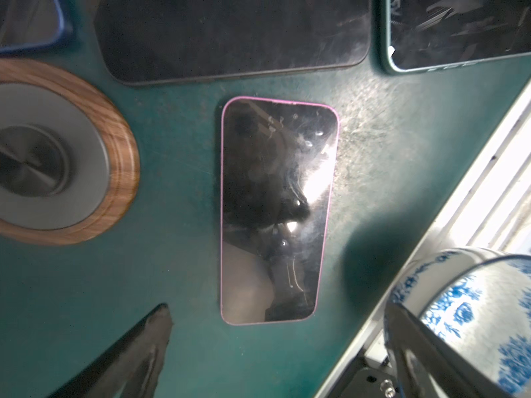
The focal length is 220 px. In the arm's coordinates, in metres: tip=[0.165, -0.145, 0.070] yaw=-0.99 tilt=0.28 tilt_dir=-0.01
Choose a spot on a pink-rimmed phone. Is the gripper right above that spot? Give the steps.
Pink-rimmed phone: at (273, 214)
Going straight down, the gripper lands at: (262, 250)
Offset right in the image ≈ 0.008 m
Offset up in the image ≈ 0.025 m
Image right, in the arm's axes = (cos(yaw), sin(yaw)) = (cos(-0.99), sin(-0.99)) = (0.549, -0.836)
Image up, in the arm's axes = (-sin(yaw), cos(yaw)) = (0.836, 0.549)
Move = offset right * image right + offset up * image up = 0.008 * (0.549, -0.836) + 0.025 * (0.836, 0.549) = (0.025, 0.007) m
Target = tip + move = (0.165, -0.145) + (0.025, 0.007) = (0.190, -0.138) m
Length of the move = sqrt(0.025^2 + 0.007^2) = 0.026 m
Lined up (within 0.02 m)? 0.026 >= 0.02, so no
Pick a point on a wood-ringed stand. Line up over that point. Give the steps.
Wood-ringed stand: at (43, 154)
Going straight down, the gripper lands at: (262, 250)
Offset right in the image ≈ -0.111 m
Offset up in the image ≈ 0.063 m
Image right, in the arm's axes = (cos(yaw), sin(yaw)) = (cos(-0.99), sin(-0.99)) = (0.549, -0.836)
Image up, in the arm's axes = (-sin(yaw), cos(yaw)) = (0.836, 0.549)
Move = offset right * image right + offset up * image up = -0.111 * (0.549, -0.836) + 0.063 * (0.836, 0.549) = (-0.008, 0.127) m
Target = tip + move = (0.165, -0.145) + (-0.008, 0.127) = (0.157, -0.018) m
Length of the move = sqrt((-0.008)^2 + 0.127^2) = 0.127 m
Lined up to begin with (within 0.02 m)? 0.127 >= 0.02, so no
